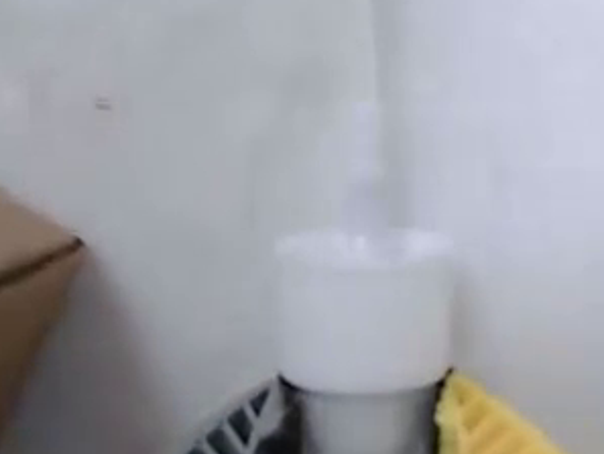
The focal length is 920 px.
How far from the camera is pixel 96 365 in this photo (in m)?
0.147

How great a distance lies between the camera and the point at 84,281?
0.146 m

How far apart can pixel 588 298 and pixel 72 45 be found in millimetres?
87

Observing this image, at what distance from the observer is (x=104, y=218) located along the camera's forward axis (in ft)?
0.477

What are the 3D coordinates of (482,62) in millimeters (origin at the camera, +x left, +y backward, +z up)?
(-27, -134, 24)

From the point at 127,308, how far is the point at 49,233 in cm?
1.7

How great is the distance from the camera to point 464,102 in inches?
5.30

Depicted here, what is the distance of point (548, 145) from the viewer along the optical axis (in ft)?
0.438

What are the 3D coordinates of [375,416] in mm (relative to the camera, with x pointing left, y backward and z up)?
(-10, -123, -26)

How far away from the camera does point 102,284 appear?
146 mm

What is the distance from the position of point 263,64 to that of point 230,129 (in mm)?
11

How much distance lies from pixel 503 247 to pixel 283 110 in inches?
1.53

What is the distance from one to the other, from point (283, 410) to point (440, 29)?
0.059 meters

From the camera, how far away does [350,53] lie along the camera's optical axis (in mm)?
136

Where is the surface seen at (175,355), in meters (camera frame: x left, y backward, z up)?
(0.020, -0.145, -0.020)

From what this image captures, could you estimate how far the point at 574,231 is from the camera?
13.3 centimetres

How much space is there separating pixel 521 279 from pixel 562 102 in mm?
27

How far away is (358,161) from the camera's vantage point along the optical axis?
138 millimetres
